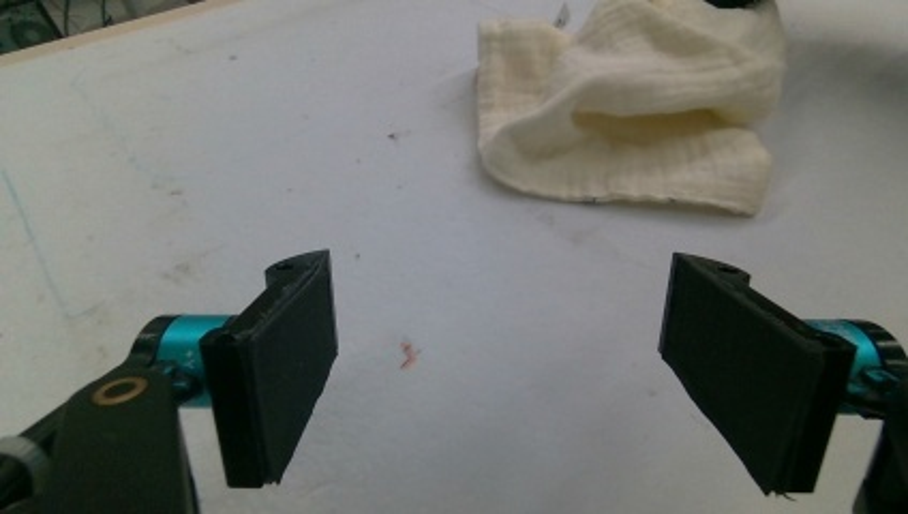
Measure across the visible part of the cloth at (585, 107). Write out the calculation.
Actual span: about 15.4 cm
Edges: (478, 107), (772, 107)
Apparent span = 772 - 478 = 294 px
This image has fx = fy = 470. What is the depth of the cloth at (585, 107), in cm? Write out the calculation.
Distance from the camera = focal length * actual span / apparent span = 470 * 15.4 / 294 = 24.6 cm
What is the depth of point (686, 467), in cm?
14.7
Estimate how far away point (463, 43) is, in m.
0.339
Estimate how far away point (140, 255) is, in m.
0.204
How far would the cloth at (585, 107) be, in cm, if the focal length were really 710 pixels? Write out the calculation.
Distance from the camera = focal length * actual span / apparent span = 710 * 15.4 / 294 = 37.2 cm
